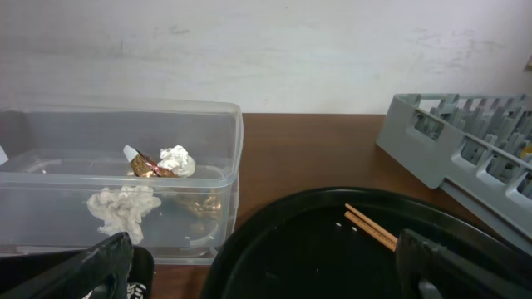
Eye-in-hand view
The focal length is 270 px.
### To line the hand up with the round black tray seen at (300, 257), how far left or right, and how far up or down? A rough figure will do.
To aim the arm at the round black tray seen at (300, 257), jog it 0.04 m right and 0.16 m down.

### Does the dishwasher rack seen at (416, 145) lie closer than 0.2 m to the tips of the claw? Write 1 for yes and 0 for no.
0

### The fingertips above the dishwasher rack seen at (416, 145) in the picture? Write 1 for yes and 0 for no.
0.

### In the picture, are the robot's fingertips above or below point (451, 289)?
In the picture, the robot's fingertips are above point (451, 289).

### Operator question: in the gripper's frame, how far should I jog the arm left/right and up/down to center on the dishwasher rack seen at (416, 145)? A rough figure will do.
Aligning the claw with the dishwasher rack seen at (416, 145) in the gripper frame takes 0.25 m right and 0.12 m down.

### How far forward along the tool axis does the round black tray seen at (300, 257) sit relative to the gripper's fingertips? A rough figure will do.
Ignoring sideways offset, the round black tray seen at (300, 257) is ahead of the fingertips along the approach axis by 0.14 m.

